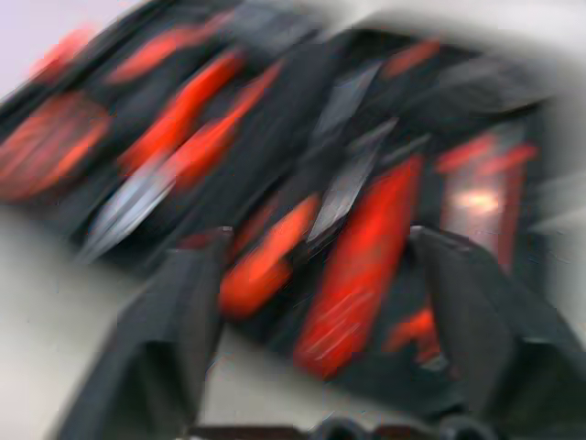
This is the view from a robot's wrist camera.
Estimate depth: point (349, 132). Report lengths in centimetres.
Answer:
19.8 cm
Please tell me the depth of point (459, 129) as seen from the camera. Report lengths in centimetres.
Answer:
20.6 cm
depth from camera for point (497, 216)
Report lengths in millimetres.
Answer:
167 mm
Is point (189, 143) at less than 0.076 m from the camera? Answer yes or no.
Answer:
no
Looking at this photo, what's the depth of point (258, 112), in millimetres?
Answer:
198 mm
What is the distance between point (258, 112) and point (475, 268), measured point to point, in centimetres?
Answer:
15.3 cm
